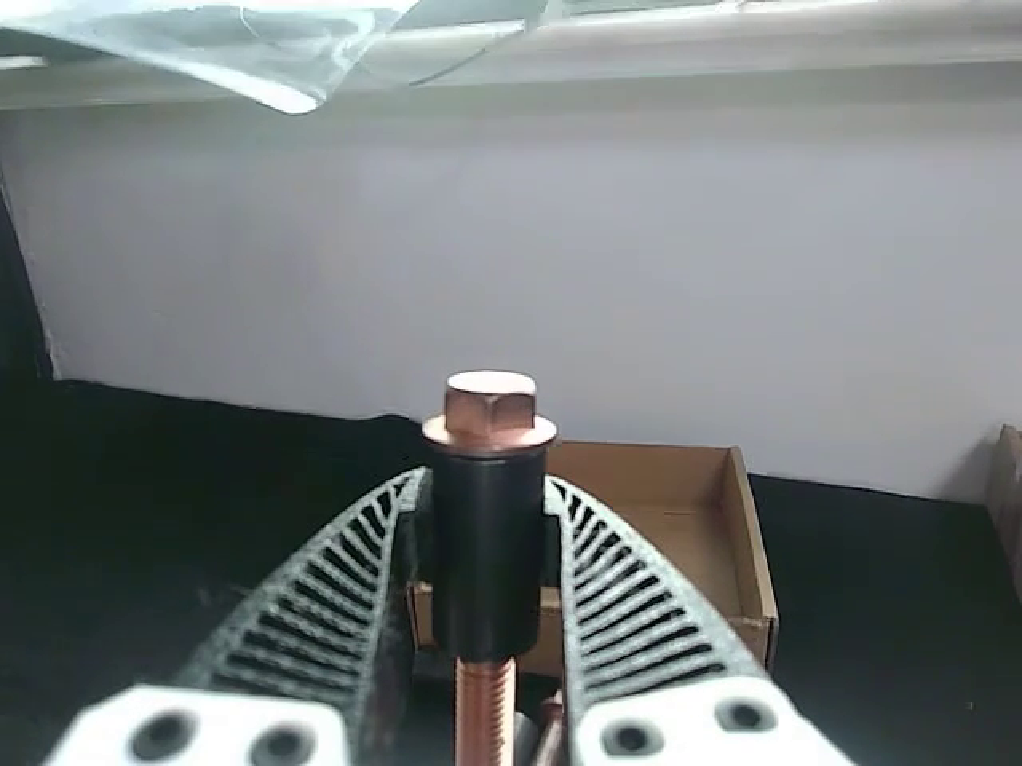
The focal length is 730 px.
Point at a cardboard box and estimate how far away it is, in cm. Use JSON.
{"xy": [687, 495], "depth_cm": 44.2}
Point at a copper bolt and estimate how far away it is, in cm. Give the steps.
Location: (484, 685)
Edges: (455, 712), (513, 712)
Size in the image = 513 - 455 = 58 px
Physical size: about 1.1 cm
Depth = focal length * physical size / size in the image = 730 * 1.1 / 58 = 13.8 cm
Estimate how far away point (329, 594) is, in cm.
9.8
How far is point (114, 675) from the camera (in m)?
0.340
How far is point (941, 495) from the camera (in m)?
0.442
